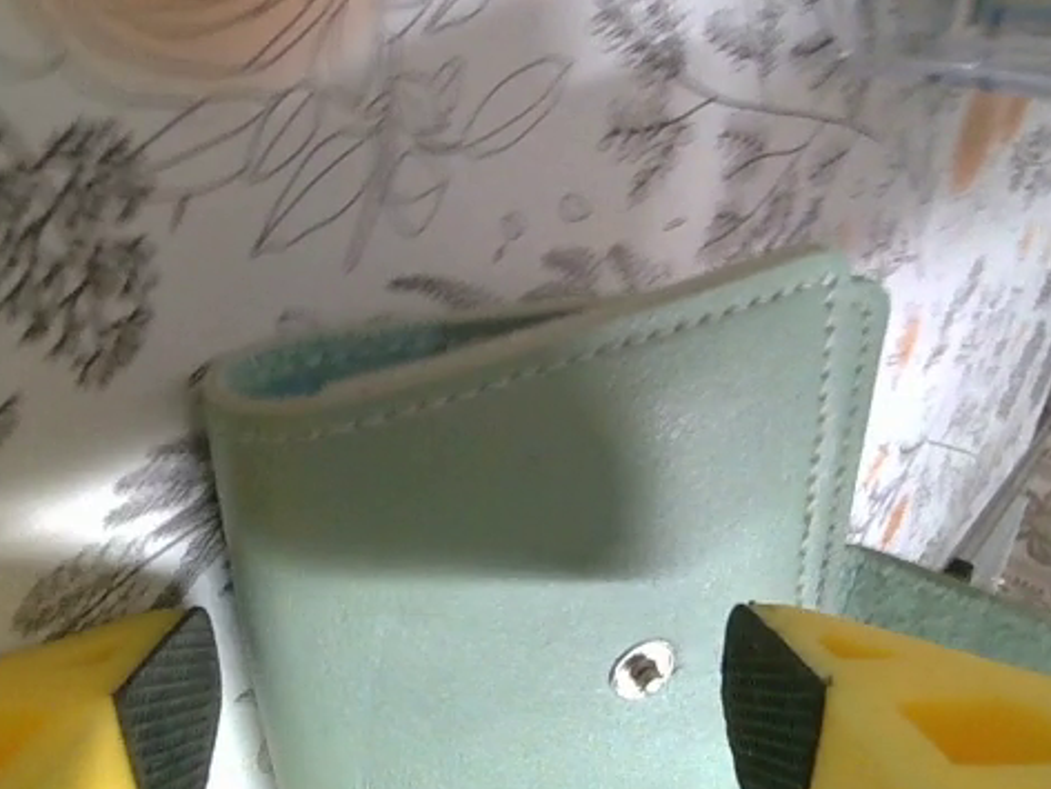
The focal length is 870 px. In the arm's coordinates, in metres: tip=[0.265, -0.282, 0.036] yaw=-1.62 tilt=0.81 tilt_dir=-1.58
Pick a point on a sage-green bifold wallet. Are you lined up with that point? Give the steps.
Sage-green bifold wallet: at (503, 518)
Where the gripper would land, going straight down: (469, 646)
Error right in the picture ≈ 0.002 m
Error up in the picture ≈ 0.016 m
Picture right, in the arm's axes = (cos(yaw), sin(yaw)) = (cos(-1.62), sin(-1.62)) = (-0.049, -0.999)
Picture up, in the arm's axes = (-sin(yaw), cos(yaw)) = (0.999, -0.049)
Move = error right · picture right + error up · picture up = 0.002 · (-0.049, -0.999) + 0.016 · (0.999, -0.049) = (0.016, -0.003) m
New position = tip + move = (0.265, -0.282) + (0.016, -0.003) = (0.281, -0.285) m
Distance to move = √(0.016² + (-0.003)²) = 0.016 m
Lined up (within 0.02 m)? 0.016 < 0.02, so yes
